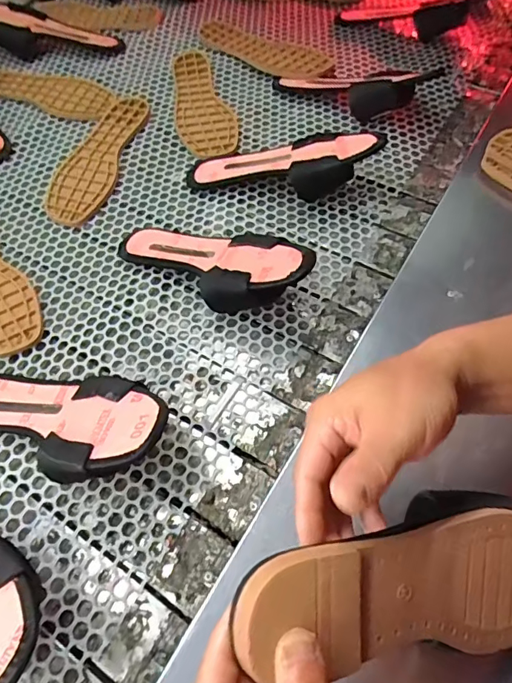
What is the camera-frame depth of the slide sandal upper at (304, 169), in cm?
60.4
